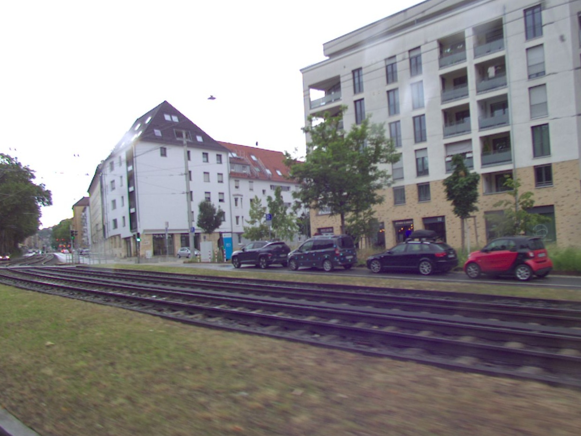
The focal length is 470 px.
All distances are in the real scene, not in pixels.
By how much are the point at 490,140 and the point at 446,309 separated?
33940 millimetres

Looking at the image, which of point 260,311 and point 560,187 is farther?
point 560,187

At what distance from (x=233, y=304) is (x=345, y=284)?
4.35 m

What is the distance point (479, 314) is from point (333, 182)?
16.7 m

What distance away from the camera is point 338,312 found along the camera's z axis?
936cm

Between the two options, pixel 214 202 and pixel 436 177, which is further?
pixel 214 202

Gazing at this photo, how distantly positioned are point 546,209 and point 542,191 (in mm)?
1328

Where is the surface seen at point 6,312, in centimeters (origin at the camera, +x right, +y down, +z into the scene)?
(-561, 183, 926)

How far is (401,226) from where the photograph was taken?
42.2 m

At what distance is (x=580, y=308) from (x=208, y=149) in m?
70.0

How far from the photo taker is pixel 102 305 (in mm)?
10078

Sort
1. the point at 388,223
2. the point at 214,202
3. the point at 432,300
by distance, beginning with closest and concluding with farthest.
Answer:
1. the point at 432,300
2. the point at 388,223
3. the point at 214,202

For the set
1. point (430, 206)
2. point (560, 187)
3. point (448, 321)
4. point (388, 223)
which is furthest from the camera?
point (388, 223)

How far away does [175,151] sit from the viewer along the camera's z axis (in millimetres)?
71260

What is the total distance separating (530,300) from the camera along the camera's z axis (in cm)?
1000

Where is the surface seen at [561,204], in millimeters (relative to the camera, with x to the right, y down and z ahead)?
(19530, -974, 33602)

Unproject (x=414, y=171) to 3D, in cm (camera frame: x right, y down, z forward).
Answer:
(1096, -397, 4120)

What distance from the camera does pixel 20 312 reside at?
9120 millimetres

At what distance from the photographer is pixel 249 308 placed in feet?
33.3

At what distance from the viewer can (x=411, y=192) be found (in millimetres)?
41272

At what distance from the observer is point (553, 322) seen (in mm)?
7496

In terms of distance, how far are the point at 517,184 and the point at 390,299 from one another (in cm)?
2873

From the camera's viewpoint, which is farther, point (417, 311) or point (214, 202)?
point (214, 202)
